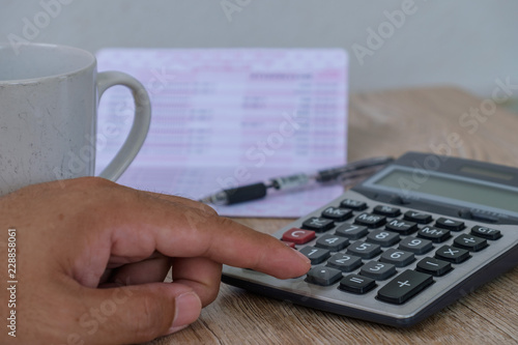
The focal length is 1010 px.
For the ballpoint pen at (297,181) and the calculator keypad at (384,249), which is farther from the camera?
The ballpoint pen.
